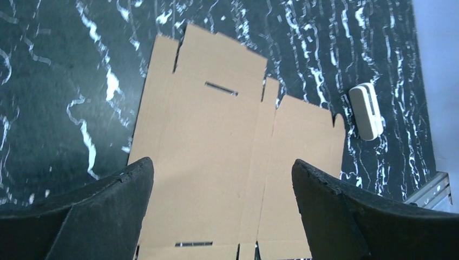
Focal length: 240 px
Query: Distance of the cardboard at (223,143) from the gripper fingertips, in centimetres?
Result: About 15.6 cm
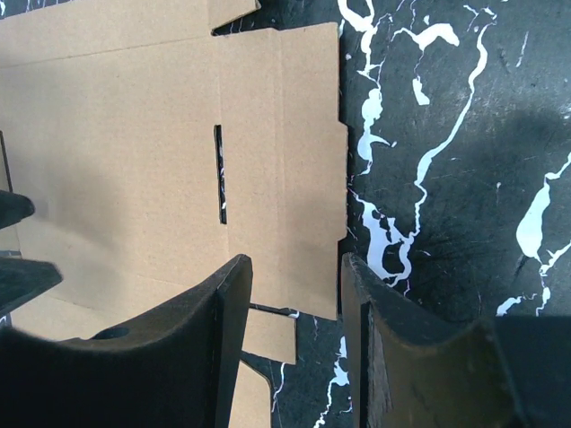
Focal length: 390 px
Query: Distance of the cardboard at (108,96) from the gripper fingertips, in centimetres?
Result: About 15.9 cm
